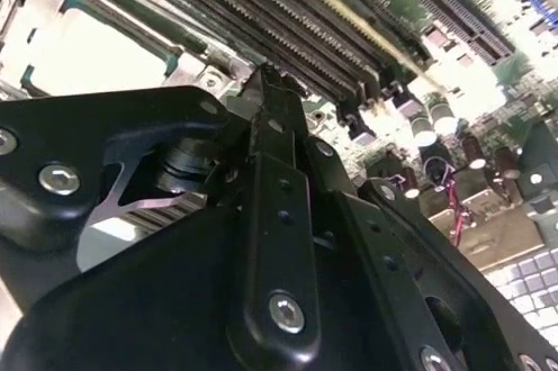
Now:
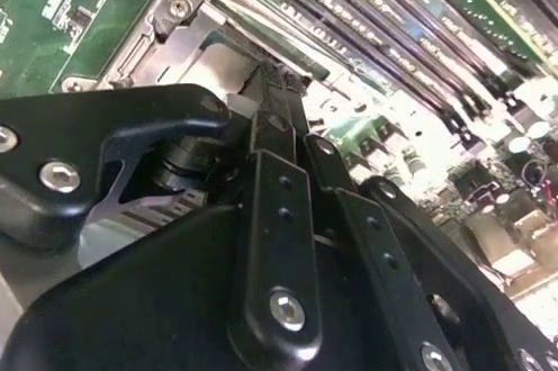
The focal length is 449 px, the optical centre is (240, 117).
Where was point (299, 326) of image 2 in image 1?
on the gripper
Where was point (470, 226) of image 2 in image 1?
hidden
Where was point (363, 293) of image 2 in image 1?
on the gripper
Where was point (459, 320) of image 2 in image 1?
on the gripper
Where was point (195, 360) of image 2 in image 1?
on the gripper
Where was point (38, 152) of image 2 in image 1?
on the gripper
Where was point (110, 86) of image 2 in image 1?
out of view
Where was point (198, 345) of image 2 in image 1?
on the gripper
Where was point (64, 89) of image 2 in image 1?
out of view
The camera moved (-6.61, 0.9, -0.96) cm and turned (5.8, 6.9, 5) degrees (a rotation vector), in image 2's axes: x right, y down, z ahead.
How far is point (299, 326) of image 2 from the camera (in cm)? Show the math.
Same point in image 1: it moves with the camera, so can't triangulate
Estimated depth ≈ 6.2 cm
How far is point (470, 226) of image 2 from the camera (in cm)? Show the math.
Same point in image 1: hidden, so can't triangulate
Estimated depth ≈ 21.8 cm
